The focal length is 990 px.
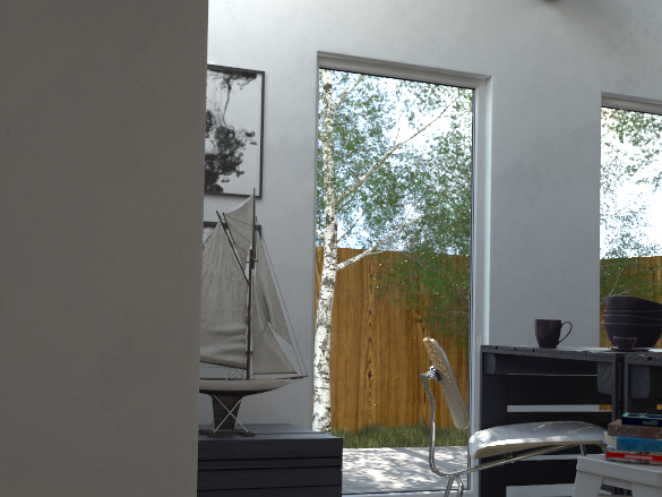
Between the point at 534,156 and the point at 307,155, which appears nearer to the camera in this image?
the point at 307,155

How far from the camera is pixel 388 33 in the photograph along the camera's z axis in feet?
15.9

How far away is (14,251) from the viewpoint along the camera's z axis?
2.25 meters

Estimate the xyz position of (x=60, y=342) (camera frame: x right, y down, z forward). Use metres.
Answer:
(-0.64, 0.22, 2.29)

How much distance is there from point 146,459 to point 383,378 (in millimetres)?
2567

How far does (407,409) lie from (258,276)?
4.30 feet

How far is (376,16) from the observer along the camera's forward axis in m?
4.82

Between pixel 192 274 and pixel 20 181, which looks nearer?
pixel 20 181

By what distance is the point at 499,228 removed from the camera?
508 centimetres

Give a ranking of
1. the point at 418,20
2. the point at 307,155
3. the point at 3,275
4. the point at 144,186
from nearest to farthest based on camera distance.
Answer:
the point at 3,275
the point at 144,186
the point at 307,155
the point at 418,20

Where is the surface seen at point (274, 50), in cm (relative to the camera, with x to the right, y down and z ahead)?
(-26, -91, 456)

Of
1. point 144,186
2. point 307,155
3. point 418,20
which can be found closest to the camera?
point 144,186

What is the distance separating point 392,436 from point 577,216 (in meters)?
1.54

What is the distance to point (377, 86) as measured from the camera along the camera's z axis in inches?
193

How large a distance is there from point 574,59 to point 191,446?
12.0 ft

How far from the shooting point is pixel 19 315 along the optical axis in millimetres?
2249

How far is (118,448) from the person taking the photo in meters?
2.34

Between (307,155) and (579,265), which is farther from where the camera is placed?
(579,265)

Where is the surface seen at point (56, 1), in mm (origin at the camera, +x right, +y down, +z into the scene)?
(-650, -588, 2328)

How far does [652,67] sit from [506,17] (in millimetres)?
971

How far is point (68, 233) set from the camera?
231 cm

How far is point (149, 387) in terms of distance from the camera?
238 centimetres

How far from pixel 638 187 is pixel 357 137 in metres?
1.74
